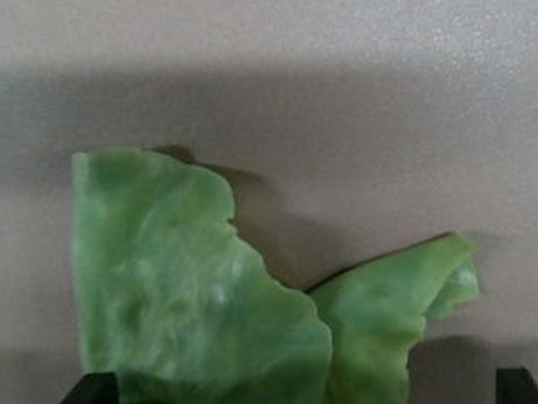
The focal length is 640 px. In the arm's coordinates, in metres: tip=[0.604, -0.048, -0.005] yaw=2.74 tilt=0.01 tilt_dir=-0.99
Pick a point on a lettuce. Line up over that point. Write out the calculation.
Lettuce: pixel (232, 361)
Where the gripper would land: (309, 379)
Error right in the picture ≈ -0.015 m
Error up in the picture ≈ 0.013 m
Picture right, in the arm's axes = (cos(yaw), sin(yaw)) = (cos(2.74), sin(2.74)) = (-0.920, 0.391)
Picture up, in the arm's axes = (-sin(yaw), cos(yaw)) = (-0.391, -0.920)
Move = error right * picture right + error up * picture up = -0.015 * (-0.920, 0.391) + 0.013 * (-0.391, -0.920) = (0.009, -0.018) m
Goal = tip + move = (0.604, -0.048) + (0.009, -0.018) = (0.613, -0.066) m
Distance to move = sqrt(0.009^2 + (-0.018)^2) = 0.02012 m
Already lined up (within 0.02 m)? 0.02012 >= 0.02, so no
